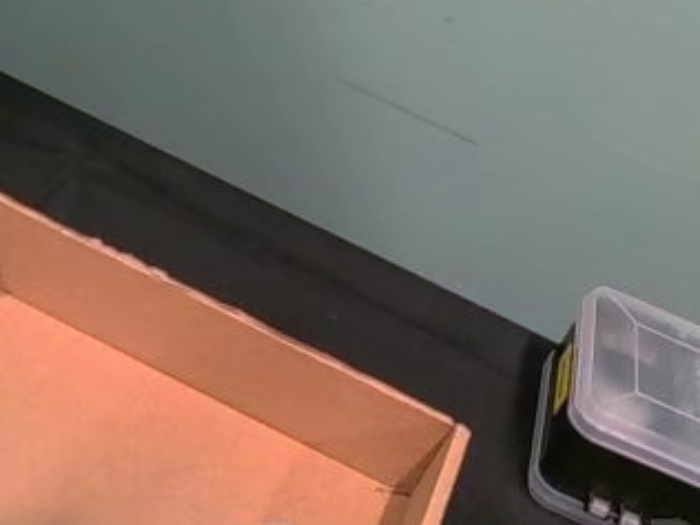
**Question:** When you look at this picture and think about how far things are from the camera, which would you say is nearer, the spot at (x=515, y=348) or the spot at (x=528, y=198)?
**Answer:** The spot at (x=515, y=348), it seems.

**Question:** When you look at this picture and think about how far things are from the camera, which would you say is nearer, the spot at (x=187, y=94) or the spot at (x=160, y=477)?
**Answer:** The spot at (x=160, y=477), it seems.

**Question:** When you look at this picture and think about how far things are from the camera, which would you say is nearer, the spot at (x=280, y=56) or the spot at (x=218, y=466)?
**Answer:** The spot at (x=218, y=466), it seems.

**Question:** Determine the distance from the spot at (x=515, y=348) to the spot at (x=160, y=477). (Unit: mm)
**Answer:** roughly 179 mm

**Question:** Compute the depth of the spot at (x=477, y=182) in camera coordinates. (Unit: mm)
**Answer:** I'd estimate 681 mm.

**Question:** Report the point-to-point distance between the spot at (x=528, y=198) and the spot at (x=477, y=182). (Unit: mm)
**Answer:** Looks like 42 mm.

